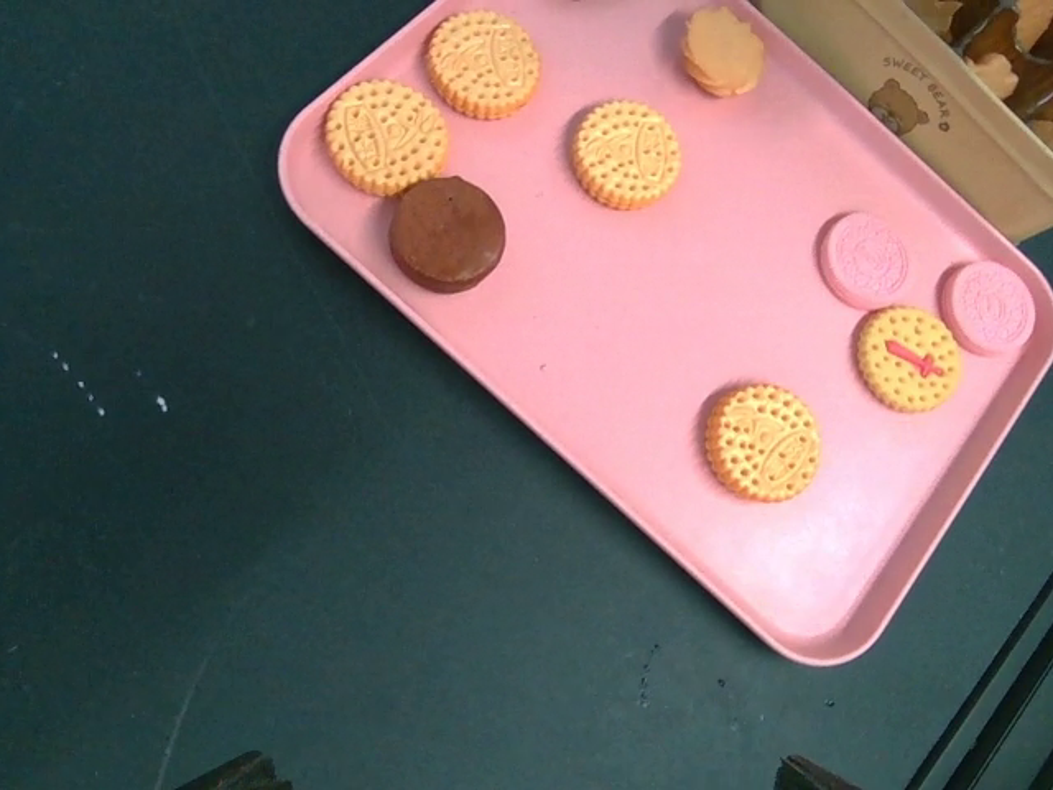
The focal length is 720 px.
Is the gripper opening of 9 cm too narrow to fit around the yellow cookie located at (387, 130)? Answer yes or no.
No
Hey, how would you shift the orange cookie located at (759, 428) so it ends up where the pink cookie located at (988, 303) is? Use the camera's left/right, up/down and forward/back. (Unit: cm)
Right 11.8 cm, up 5.6 cm, forward 3.8 cm
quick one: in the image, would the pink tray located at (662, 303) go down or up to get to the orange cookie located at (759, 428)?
Down
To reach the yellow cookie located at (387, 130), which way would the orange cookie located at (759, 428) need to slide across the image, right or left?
Left
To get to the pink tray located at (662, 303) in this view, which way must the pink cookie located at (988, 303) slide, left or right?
Left
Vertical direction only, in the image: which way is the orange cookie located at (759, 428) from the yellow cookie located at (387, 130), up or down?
Down
